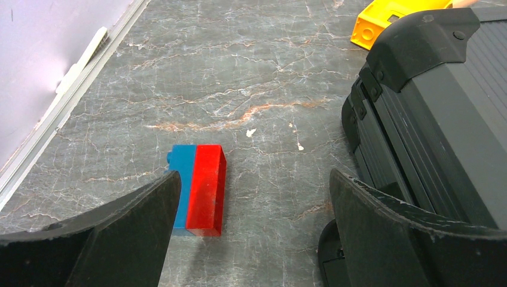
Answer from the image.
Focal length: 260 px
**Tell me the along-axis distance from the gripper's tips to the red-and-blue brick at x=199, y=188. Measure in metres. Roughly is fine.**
0.01 metres more.

